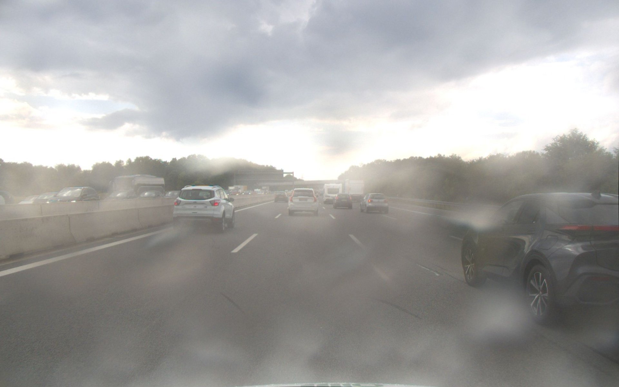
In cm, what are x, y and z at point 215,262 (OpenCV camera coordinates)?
(-217, 150, 1145)

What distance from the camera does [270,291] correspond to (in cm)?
806

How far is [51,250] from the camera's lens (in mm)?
13284

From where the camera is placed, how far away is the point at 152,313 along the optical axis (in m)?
6.57

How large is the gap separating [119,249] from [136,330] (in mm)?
8340

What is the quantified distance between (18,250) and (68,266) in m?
1.97

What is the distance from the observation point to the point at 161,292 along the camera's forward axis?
794 centimetres

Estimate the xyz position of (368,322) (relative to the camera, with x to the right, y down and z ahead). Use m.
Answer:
(0.65, 1.53, 6.31)

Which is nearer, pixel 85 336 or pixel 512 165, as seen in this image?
pixel 85 336

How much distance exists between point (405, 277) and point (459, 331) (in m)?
3.78

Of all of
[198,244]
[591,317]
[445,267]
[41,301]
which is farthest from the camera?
[198,244]

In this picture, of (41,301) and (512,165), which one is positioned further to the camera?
(512,165)

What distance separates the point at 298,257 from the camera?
12045mm

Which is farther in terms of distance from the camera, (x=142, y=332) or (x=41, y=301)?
(x=41, y=301)

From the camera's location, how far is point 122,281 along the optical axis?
901 cm

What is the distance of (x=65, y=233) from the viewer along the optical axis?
14394mm

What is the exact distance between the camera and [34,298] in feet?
24.6

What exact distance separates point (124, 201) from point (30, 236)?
1988cm

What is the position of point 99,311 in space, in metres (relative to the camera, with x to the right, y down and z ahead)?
(-2.76, 1.48, 6.68)

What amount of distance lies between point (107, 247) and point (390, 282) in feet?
28.4

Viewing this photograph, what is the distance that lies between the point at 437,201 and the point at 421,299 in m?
51.7

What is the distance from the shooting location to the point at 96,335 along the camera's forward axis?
18.5 ft

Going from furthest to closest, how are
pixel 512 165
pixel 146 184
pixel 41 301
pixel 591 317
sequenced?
pixel 512 165 > pixel 146 184 > pixel 41 301 > pixel 591 317
